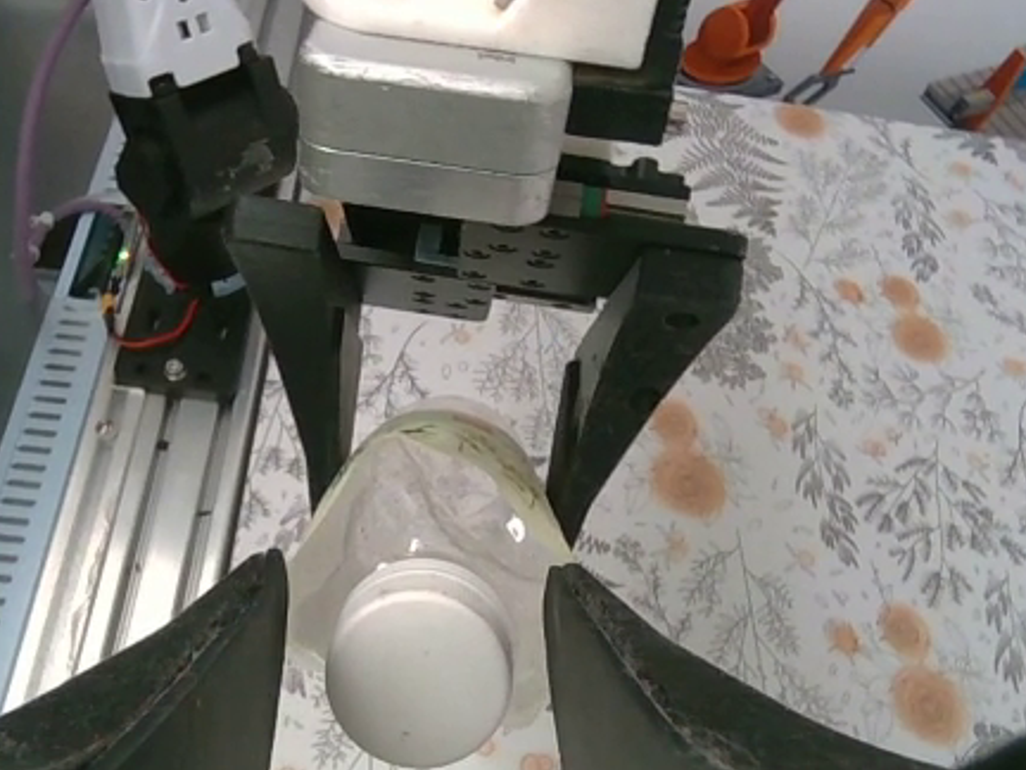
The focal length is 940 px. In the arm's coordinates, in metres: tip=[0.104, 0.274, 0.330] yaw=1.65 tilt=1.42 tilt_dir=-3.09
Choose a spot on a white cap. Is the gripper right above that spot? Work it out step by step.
White cap: pixel (416, 666)
Spot straight below the gripper: (414, 582)
Gap right in the picture ≈ 0.001 m
Gap up in the picture ≈ -0.013 m
Picture right, in the arm's axes = (cos(yaw), sin(yaw)) = (cos(1.65), sin(1.65)) = (-0.079, 0.997)
Picture up, in the arm's axes = (-sin(yaw), cos(yaw)) = (-0.997, -0.079)
Move = gap right × picture right + gap up × picture up = 0.001 × (-0.079, 0.997) + (-0.013) × (-0.997, -0.079) = (0.013, 0.002) m
Target = tip + move = (0.104, 0.274) + (0.013, 0.002) = (0.117, 0.276) m
Distance to move = √(0.013² + 0.002²) = 0.013 m
Lined up (within 0.02 m)? 0.013 < 0.02, so yes
